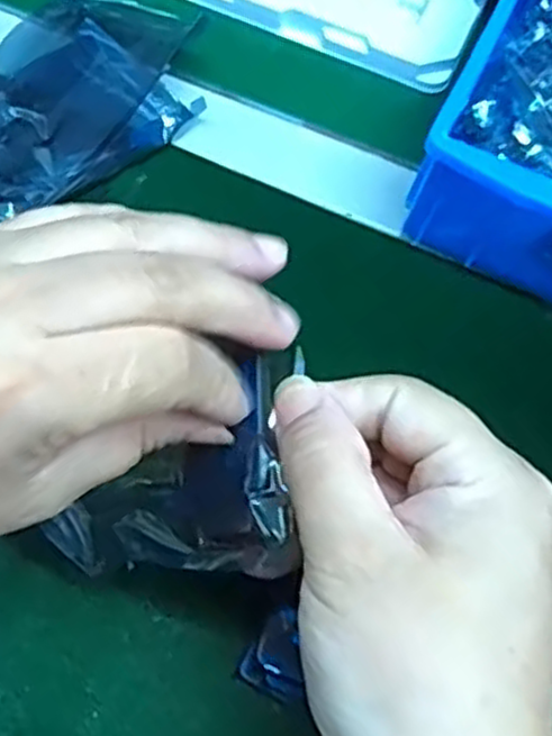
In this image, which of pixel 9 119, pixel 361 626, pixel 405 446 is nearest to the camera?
pixel 361 626

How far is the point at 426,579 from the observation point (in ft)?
0.612

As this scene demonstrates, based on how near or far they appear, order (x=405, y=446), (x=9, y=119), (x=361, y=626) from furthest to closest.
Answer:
(x=9, y=119)
(x=405, y=446)
(x=361, y=626)

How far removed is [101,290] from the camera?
178 millimetres

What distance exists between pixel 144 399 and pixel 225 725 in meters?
0.144

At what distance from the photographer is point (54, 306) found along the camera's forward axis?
0.570ft

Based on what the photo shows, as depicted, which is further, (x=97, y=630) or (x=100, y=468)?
(x=97, y=630)

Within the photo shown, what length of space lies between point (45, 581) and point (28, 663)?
27 mm

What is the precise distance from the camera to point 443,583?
18.6cm

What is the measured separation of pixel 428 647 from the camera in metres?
0.181

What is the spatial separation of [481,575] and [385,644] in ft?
0.083

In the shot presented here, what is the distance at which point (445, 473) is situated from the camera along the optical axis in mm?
203

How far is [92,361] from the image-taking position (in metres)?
0.173

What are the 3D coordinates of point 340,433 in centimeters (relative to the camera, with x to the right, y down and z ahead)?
(1.4, 1.6, 21.0)

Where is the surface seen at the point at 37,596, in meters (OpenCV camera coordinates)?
(-0.082, 0.078, 0.279)

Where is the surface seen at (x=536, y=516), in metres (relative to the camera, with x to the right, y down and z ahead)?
(0.056, 0.033, 0.197)

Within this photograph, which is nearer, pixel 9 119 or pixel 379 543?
pixel 379 543

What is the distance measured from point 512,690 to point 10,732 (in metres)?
0.160

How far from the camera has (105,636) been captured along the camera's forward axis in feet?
0.908

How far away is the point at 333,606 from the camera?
189 millimetres

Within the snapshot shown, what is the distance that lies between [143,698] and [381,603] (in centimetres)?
12.3

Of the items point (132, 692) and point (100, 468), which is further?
point (132, 692)

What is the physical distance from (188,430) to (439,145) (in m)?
0.171
